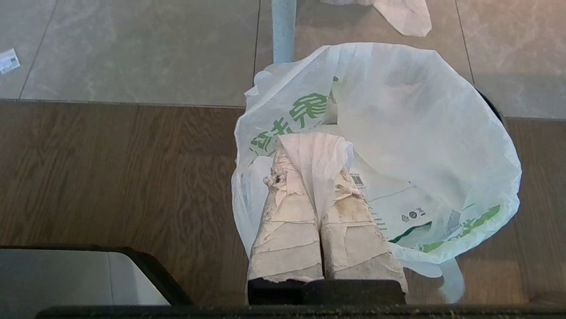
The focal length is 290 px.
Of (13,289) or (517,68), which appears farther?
(517,68)

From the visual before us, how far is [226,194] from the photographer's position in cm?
68.7

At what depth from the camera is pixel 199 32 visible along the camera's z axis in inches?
33.39

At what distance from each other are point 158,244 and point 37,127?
0.458 metres

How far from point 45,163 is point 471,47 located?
4.010ft

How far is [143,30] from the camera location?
2.782 feet

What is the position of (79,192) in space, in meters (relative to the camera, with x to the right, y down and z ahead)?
(-0.494, 0.077, 0.687)

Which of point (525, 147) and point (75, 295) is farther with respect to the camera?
point (525, 147)

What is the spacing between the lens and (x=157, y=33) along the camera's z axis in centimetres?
84.6

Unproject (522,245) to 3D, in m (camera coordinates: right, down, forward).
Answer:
(0.577, 0.204, 0.684)

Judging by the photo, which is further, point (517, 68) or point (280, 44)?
point (517, 68)

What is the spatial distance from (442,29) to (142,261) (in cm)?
100.5

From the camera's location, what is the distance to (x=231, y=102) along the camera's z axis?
0.771 meters

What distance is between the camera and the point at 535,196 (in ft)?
2.371

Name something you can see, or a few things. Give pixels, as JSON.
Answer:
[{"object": "trash bag", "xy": [397, 132]}]

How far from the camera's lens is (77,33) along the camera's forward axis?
2.766 ft

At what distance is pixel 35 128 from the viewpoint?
0.738m

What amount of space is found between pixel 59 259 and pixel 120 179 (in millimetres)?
332
